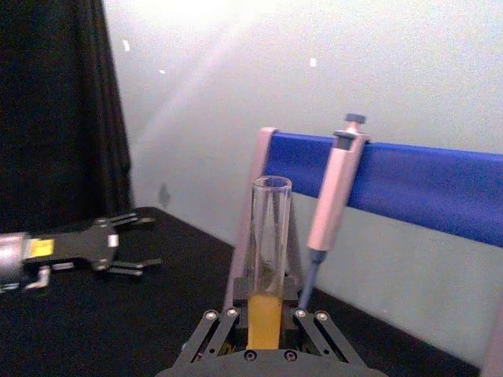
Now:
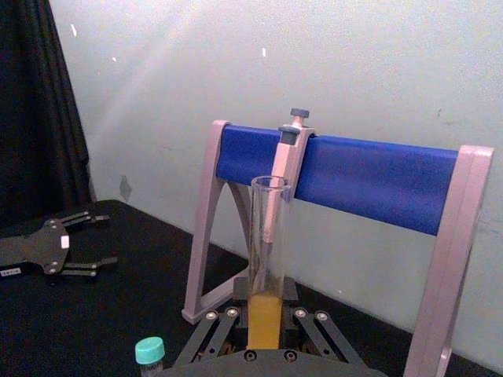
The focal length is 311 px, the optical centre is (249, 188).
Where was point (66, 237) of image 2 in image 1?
[114, 236]
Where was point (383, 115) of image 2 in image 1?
[439, 123]
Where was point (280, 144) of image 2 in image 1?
[334, 150]
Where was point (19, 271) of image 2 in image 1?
[71, 265]
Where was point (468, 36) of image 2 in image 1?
out of view
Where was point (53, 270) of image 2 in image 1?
[102, 267]
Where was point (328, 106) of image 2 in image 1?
[378, 115]
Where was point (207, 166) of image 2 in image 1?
[255, 172]
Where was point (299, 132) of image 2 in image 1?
[354, 137]
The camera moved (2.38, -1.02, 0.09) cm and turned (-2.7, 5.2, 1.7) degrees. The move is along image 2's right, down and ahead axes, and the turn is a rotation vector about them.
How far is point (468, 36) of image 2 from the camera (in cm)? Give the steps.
In image 1: out of view, so can't triangulate
Estimated depth ≈ 29.9 cm
